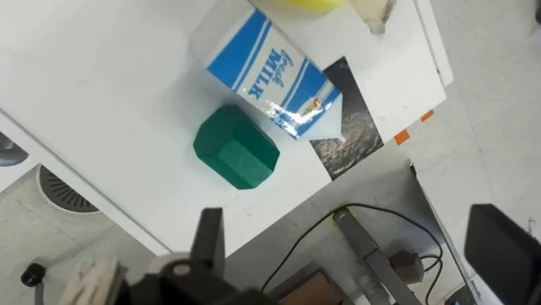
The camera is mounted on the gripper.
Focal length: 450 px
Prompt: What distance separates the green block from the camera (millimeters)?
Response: 257 mm

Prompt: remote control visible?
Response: no

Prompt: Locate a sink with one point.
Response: No sink in view, so I can't say.

